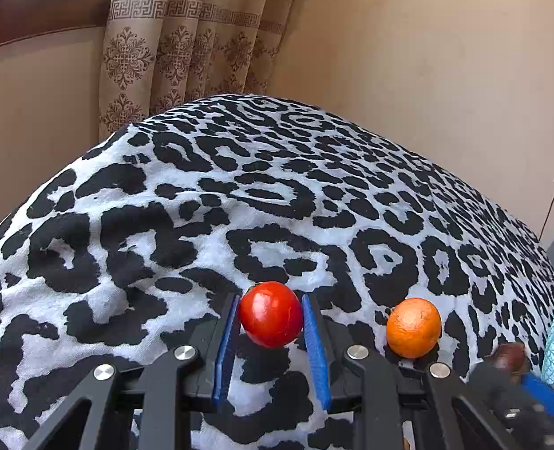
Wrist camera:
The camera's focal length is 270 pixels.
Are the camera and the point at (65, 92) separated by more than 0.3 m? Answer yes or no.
yes
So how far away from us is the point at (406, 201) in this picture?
roughly 0.299 m
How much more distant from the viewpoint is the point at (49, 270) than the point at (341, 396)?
roughly 0.057 m
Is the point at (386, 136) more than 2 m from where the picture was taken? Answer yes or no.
no
